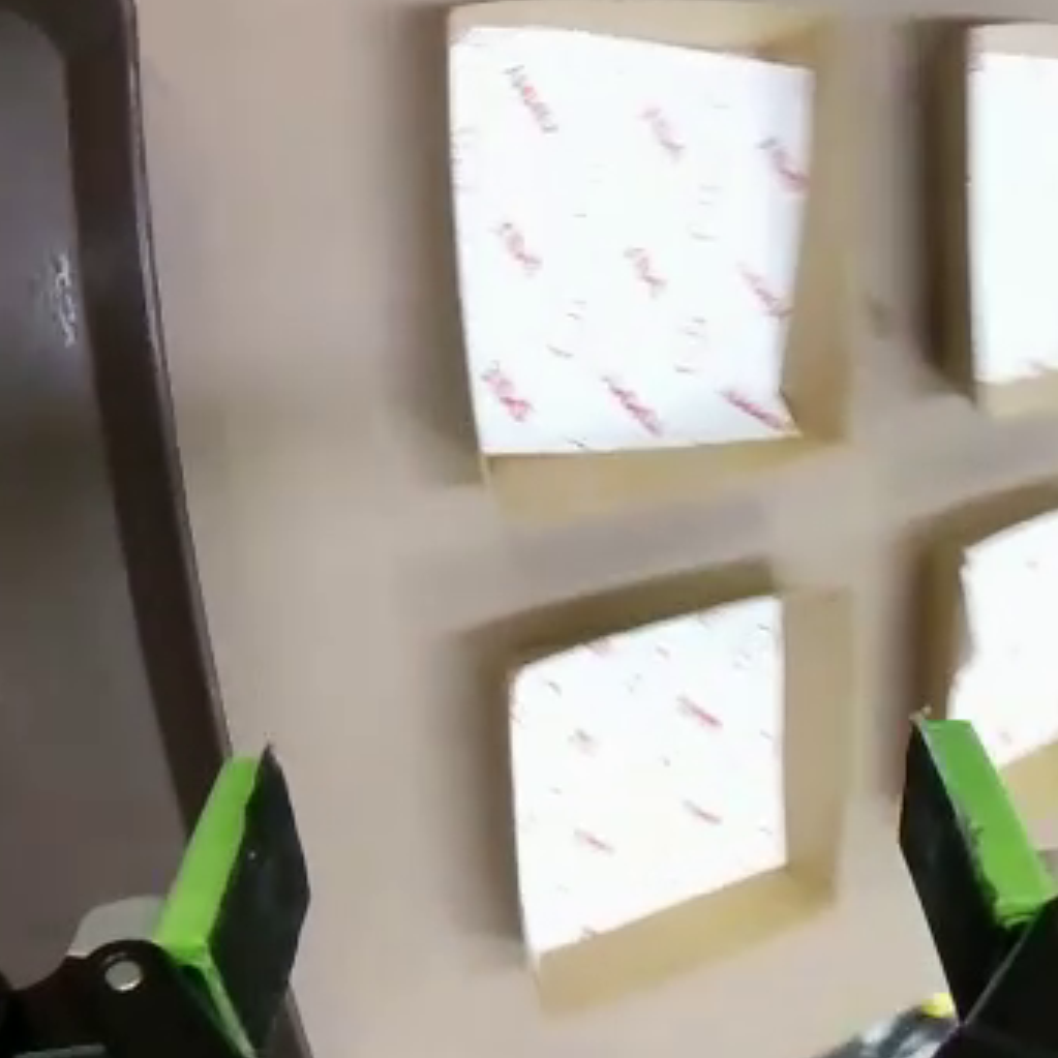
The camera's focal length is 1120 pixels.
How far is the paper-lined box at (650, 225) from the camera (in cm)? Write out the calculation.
Real size ≈ 15.4 cm
Opposite edges: (650, 1), (650, 494)
Size in the image = 494 − 1 = 493 px
Depth = focal length × real size ÷ size in the image = 1120 × 15.4 ÷ 493 = 35.0 cm
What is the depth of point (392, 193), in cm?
31.3
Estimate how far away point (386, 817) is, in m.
0.346
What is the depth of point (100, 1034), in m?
0.082
